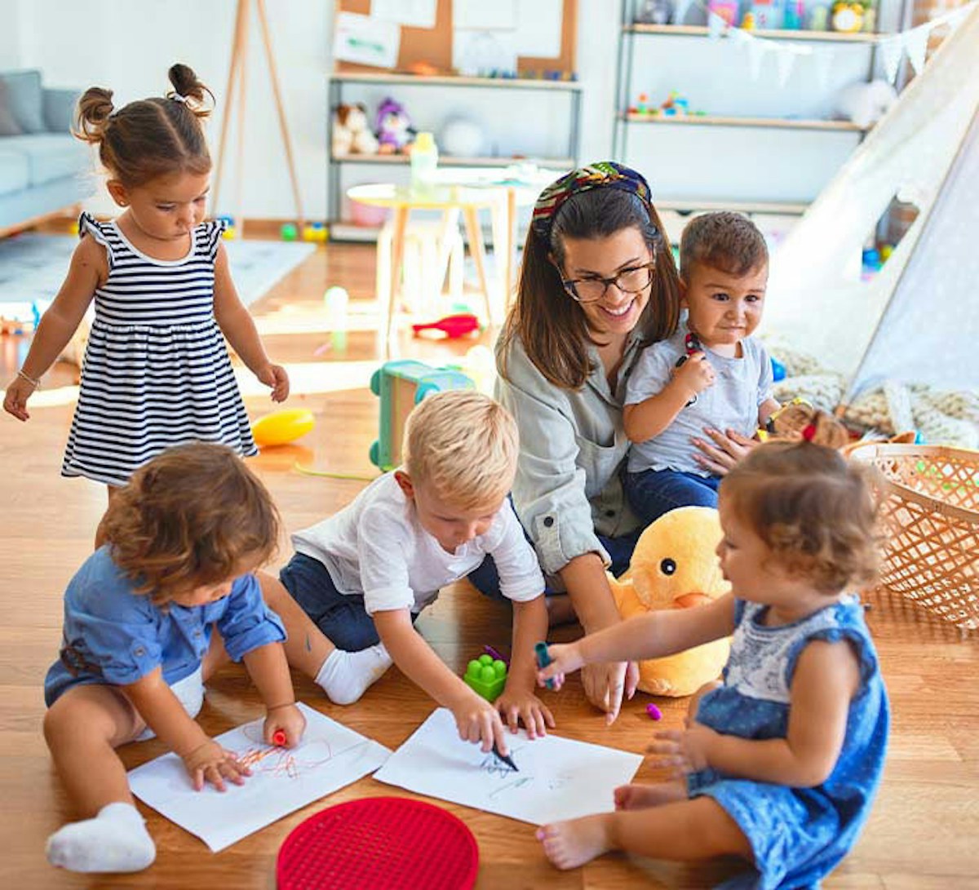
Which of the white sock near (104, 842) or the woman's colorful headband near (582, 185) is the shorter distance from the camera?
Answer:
white sock
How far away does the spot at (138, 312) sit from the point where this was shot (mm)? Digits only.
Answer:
2949
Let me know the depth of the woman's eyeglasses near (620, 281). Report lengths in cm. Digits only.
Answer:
282.9
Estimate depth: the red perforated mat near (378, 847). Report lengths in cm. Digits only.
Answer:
240.4
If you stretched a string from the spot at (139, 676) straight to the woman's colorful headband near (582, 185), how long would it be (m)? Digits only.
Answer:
1.006
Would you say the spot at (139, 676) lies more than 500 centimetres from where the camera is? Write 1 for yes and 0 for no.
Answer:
0
